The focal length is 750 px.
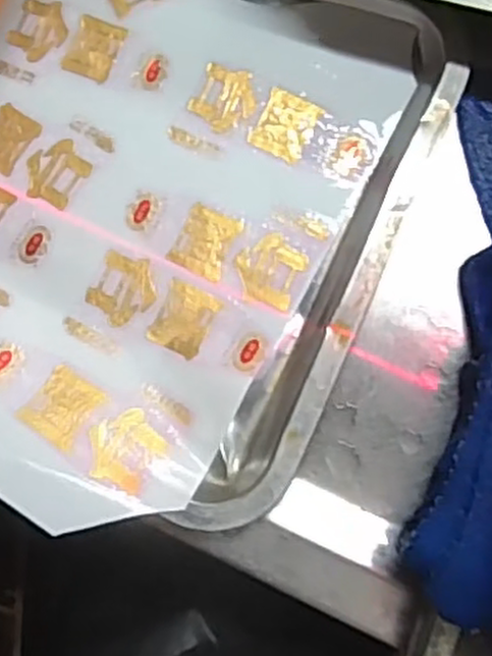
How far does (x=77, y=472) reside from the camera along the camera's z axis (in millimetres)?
324

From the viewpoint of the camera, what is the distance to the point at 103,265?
0.349 metres

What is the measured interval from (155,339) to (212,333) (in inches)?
1.03

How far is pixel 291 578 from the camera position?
332mm

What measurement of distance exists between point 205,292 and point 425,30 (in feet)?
0.513

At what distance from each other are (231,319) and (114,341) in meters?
0.055

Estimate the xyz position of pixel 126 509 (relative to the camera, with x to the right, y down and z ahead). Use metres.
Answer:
(-0.050, 0.072, 0.319)

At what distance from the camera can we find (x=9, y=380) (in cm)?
33.3

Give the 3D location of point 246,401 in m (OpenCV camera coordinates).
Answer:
(-0.001, 0.029, 0.332)

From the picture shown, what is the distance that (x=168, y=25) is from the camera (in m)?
0.351

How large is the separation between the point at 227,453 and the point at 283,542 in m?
0.042

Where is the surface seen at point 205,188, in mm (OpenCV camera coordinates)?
(-20, -67, 347)

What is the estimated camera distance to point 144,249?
348 mm

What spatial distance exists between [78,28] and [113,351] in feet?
0.541

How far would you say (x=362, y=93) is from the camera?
13.45 inches

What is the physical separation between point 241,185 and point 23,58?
13.3 cm

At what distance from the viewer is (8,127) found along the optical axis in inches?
14.06

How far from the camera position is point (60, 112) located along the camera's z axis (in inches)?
14.01
